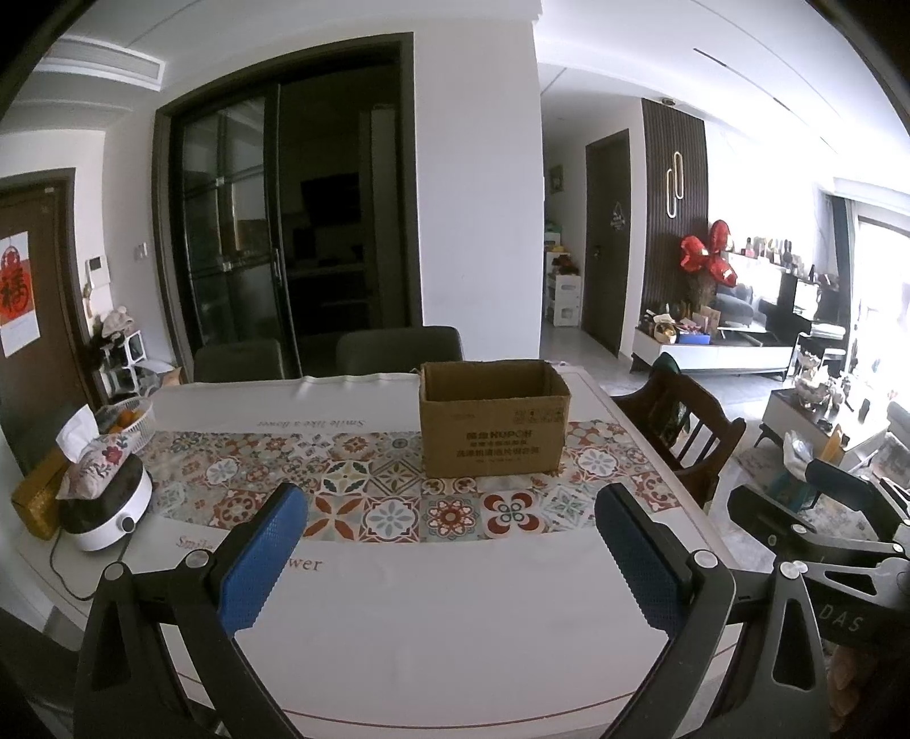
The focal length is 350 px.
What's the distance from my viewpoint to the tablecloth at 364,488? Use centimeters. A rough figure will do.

56 centimeters

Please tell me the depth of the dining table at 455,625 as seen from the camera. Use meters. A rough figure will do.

0.33 meters

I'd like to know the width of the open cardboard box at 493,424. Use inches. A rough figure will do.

9 inches

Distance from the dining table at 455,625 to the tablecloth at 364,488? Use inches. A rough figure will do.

11 inches

